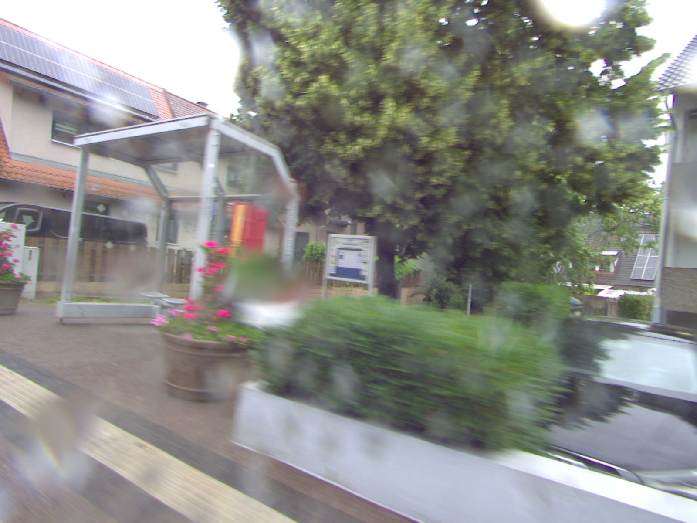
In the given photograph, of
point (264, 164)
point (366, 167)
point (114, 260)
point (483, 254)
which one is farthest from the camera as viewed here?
point (114, 260)

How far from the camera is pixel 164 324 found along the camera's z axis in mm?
6622

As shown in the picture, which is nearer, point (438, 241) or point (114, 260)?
point (438, 241)

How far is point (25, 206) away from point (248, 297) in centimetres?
974

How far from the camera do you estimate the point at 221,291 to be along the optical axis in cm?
355

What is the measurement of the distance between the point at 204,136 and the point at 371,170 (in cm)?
232

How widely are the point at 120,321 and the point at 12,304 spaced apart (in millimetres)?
1398

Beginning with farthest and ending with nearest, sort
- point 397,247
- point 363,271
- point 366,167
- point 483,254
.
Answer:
point 397,247 > point 483,254 > point 363,271 > point 366,167

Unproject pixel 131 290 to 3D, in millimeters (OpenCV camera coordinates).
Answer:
(-5447, 695, 10864)

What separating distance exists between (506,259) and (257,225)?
19.1 ft

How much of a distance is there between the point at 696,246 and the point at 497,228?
869 centimetres

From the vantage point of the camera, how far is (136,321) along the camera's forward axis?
23.6 ft

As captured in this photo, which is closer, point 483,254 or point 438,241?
point 438,241

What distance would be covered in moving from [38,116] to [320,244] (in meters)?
9.94

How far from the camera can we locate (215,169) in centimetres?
459

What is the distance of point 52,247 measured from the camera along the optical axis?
9.55 metres

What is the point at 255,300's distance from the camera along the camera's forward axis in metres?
4.10

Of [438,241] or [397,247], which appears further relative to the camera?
[397,247]

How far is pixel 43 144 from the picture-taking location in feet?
42.9

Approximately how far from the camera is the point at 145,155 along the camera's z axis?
6.58 meters

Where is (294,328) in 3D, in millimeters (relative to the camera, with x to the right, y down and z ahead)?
(-1090, 1319, 8748)

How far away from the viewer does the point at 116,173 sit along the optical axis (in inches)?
588

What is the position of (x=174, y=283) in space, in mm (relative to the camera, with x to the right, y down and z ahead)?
(-4935, 600, 12283)
